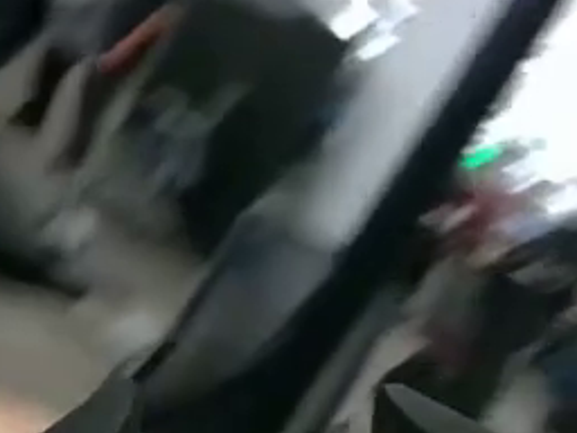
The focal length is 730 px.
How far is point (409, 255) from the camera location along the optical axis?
0.617 meters

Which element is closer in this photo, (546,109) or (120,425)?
(120,425)

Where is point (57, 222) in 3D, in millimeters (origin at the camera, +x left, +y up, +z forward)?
(348, -8, 1069)

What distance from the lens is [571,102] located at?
13.170 ft

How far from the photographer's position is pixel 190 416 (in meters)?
0.591

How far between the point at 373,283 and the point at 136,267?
11.719ft

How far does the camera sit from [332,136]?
12.982ft

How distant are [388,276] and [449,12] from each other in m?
3.418

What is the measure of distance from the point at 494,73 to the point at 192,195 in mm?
3611

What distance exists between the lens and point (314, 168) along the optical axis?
397.5 cm

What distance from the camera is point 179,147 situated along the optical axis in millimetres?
4123

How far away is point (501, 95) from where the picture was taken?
1.900 feet

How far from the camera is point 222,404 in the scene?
60.9cm

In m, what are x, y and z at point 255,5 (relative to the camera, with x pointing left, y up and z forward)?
(0.189, 1.108, 3.998)

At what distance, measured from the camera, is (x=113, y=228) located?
4176 mm

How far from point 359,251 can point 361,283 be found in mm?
26

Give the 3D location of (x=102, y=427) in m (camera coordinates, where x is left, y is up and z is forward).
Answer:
(0.022, -0.025, 0.084)

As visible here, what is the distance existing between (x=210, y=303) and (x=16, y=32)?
132.3cm

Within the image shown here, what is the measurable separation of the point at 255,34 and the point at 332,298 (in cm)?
356.6
